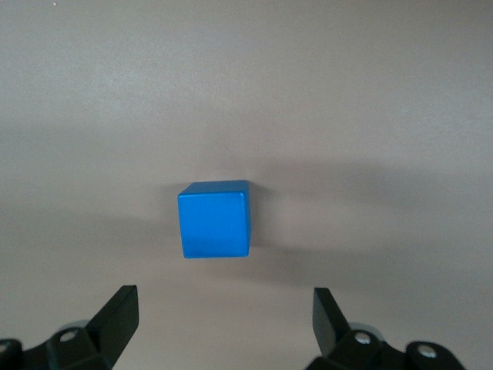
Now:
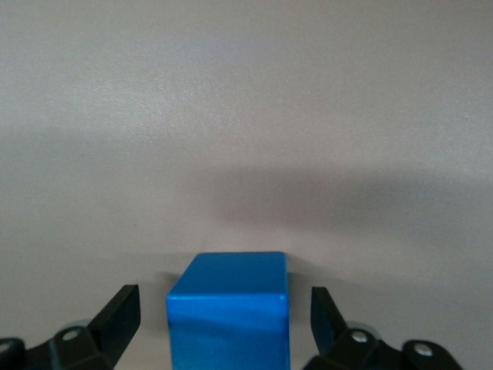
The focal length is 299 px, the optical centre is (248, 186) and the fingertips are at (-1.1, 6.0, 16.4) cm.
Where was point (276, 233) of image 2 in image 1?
[244, 170]
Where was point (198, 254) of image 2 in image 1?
[191, 182]
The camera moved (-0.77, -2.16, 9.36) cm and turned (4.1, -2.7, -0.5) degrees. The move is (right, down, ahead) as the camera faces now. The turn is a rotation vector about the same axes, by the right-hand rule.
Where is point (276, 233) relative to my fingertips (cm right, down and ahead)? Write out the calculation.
Same point in image 1: (244, 170)
Lens distortion: small
Without the rotation = (244, 170) rotated by (-4.1, 2.7, 0.5) degrees = (258, 191)
Disparity in y = 191 − 233 = -42 px
Pixels from centre = 191 − 186 = 5 px
Depth = (focal length × move down − pixels from centre × move ahead) / disparity = (299 × (-2.16) − 5 × 9.36) / (-42) = (-645.84 − 46.8) / (-42) = -692.64 / (-42) = 16.5 cm
Right of the camera = (x − centre x) × depth / focal length = (276 − 248) × 16.5 / 299 = 1.5 cm
Down from the camera = (y − centre y) × depth / focal length = (233 − 186) × 16.5 / 299 = 2.6 cm
From the fingertips = (right, down, depth) − fingertips = (1.5, 2.6, 16.5) − (-1.1, 6.0, 16.4) = (2.6, -3.4, 0.1) cm
Would the fingertips close on that exact spot? no
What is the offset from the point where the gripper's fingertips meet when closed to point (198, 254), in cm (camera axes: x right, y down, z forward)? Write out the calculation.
Same point in image 1: (191, 182)
Lens distortion: small
Without the rotation = (191, 182) rotated by (-4.1, 2.7, 0.5) degrees = (205, 203)
Disparity in y = 203 − 254 = -51 px
Pixels from centre = 203 − 186 = 17 px
Depth = (focal length × move down − pixels from centre × move ahead) / disparity = (299 × (-2.16) − 17 × 9.36) / (-51) = (-645.84 − 159.12) / (-51) = -804.96 / (-51) = 15.8 cm
Right of the camera = (x − centre x) × depth / focal length = (198 − 248) × 15.8 / 299 = -2.6 cm
Down from the camera = (y − centre y) × depth / focal length = (254 − 186) × 15.8 / 299 = 3.6 cm
From the fingertips = (right, down, depth) − fingertips = (-2.6, 3.6, 15.8) − (-1.1, 6.0, 16.4) = (-1.5, -2.4, -0.6) cm
Would the fingertips close on that exact spot? no
